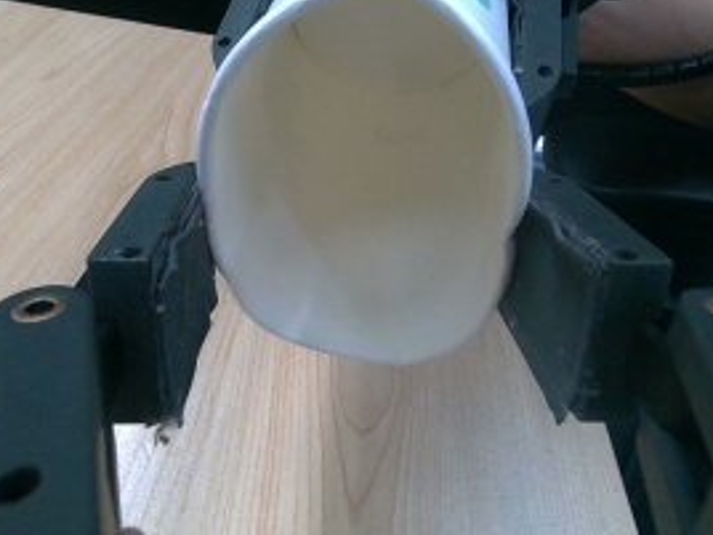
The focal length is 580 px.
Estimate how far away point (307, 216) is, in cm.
12.2
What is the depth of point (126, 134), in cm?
35.2
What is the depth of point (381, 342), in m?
0.11
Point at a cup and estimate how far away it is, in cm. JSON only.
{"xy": [365, 142], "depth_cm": 13.7}
